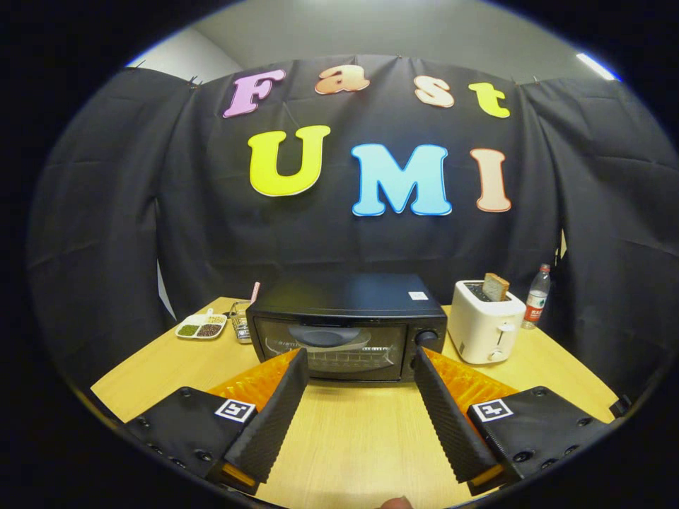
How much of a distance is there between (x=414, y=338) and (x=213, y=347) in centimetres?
45.7

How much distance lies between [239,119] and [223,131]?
0.10 m

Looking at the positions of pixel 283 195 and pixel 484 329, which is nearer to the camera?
pixel 484 329

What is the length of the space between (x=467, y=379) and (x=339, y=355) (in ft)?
0.82

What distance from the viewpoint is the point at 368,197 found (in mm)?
784

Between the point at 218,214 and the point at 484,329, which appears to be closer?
the point at 484,329

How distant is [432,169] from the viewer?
74.1 cm

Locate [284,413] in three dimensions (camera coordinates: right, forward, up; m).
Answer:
(-0.030, 0.081, -0.088)

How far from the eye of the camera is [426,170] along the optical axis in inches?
29.27

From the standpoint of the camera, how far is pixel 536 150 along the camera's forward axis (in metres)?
0.56

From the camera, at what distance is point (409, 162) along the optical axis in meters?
0.75

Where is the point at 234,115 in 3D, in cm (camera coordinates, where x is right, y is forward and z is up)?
(-51.2, 76.5, 72.5)

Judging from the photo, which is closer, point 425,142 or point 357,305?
point 357,305

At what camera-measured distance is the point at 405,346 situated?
0.29 metres

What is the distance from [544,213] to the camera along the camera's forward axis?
60.3 centimetres

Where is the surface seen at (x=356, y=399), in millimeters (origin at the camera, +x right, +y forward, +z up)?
(19, 313, -283)

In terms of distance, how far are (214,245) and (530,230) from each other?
4.269 feet

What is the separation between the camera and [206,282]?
906 millimetres

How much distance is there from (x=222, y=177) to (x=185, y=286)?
0.61 meters

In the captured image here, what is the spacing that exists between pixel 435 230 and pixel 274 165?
67.1cm

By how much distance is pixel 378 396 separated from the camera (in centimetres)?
31.7
